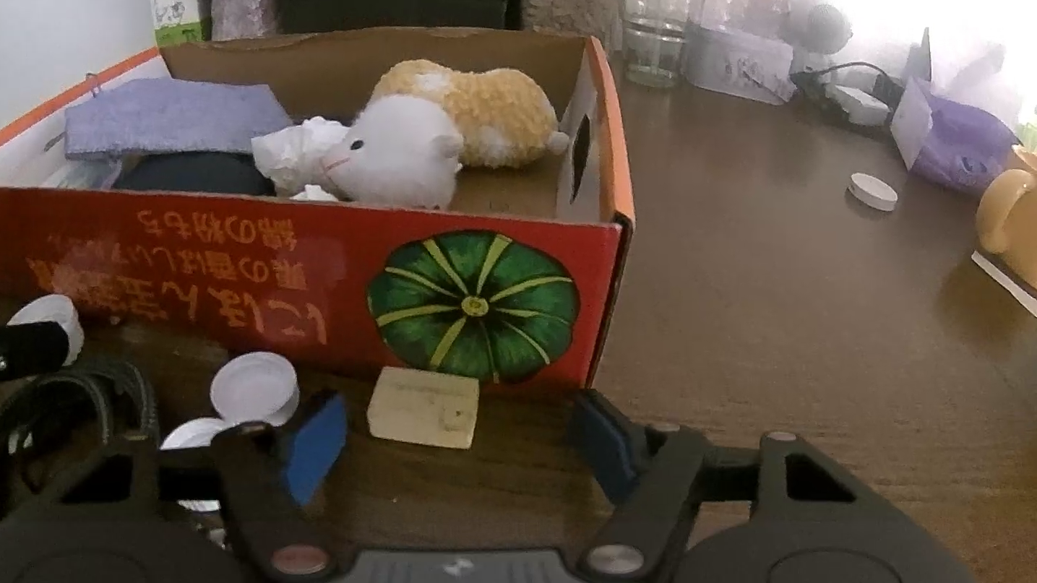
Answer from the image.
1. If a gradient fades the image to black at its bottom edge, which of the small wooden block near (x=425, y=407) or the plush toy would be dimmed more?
the small wooden block
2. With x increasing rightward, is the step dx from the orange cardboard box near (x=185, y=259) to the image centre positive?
yes
